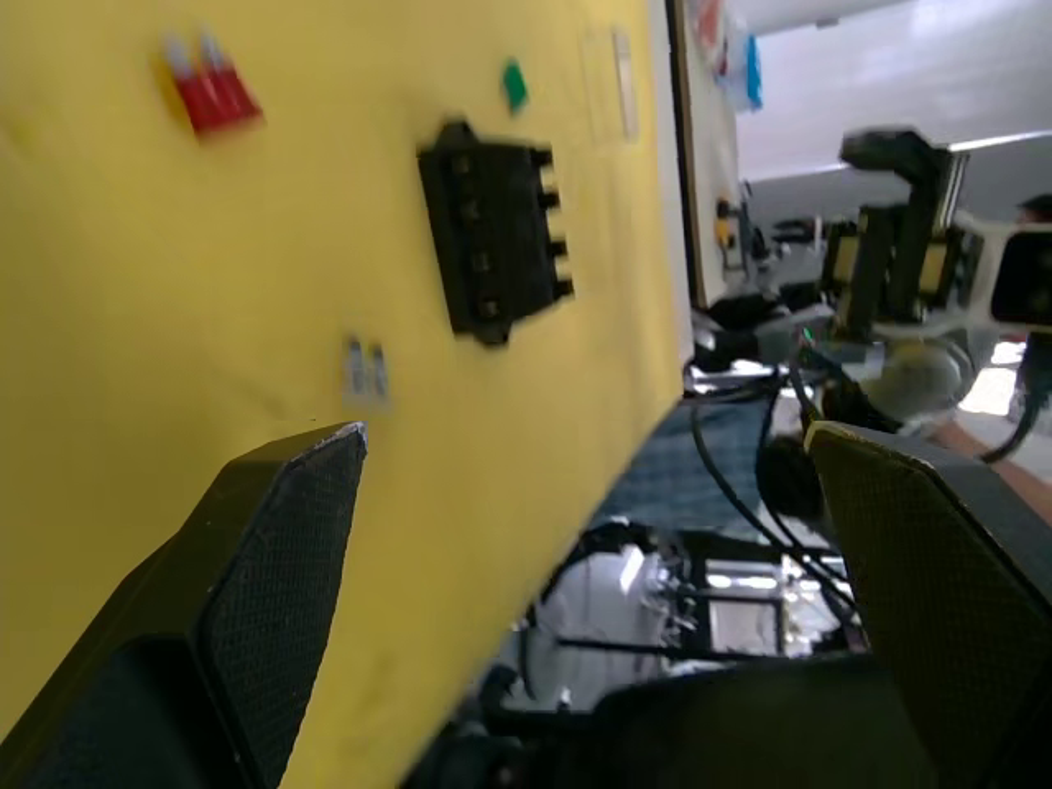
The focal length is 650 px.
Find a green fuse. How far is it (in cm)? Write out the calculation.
Location: (513, 81)
Edge pixels: (508, 62), (520, 108)
Size in pixels = √((520 - 508)² + (108 - 62)²) = 48 px
Actual size ≈ 1.9 cm
Distance from the camera = focal length × actual size / size in pixels = 650 × 1.9 / 48 = 25.7 cm
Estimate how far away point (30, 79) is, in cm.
9.9
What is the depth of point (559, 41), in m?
0.33
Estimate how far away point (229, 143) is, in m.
0.13
